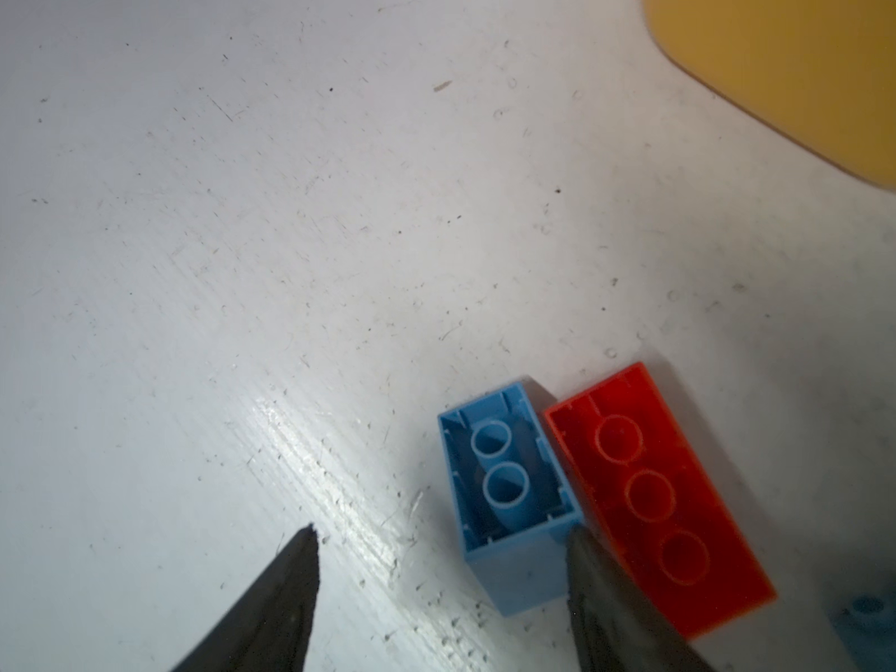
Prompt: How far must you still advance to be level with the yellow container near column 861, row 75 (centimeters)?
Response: About 6.5 cm

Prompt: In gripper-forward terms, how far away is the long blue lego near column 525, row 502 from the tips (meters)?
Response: About 0.009 m

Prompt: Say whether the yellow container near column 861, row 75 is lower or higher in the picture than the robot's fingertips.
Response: Higher

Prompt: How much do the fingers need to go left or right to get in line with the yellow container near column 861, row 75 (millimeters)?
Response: Right by 122 mm

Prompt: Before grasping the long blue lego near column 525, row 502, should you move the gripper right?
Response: Yes

